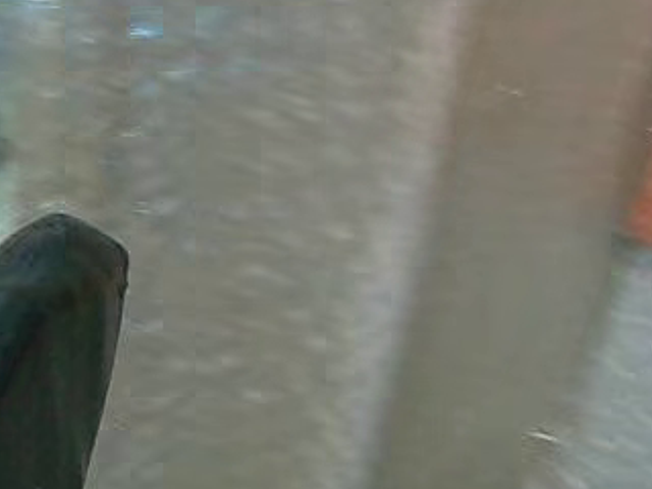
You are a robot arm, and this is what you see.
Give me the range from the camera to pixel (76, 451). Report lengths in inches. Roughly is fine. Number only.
3
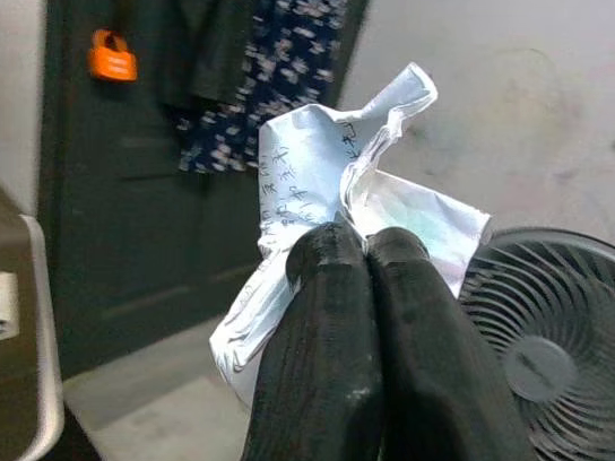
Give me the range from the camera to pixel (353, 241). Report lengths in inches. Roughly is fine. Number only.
3
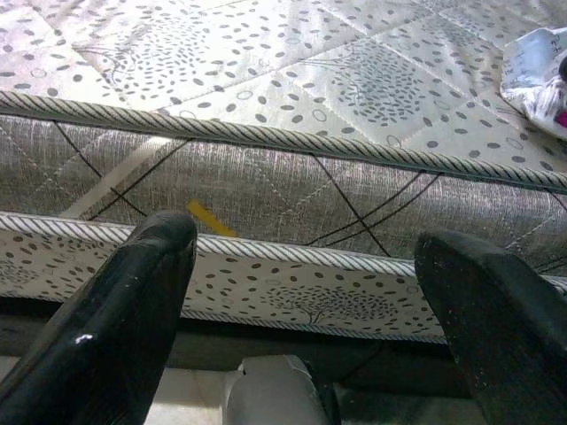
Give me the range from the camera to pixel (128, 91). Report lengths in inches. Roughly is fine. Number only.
8
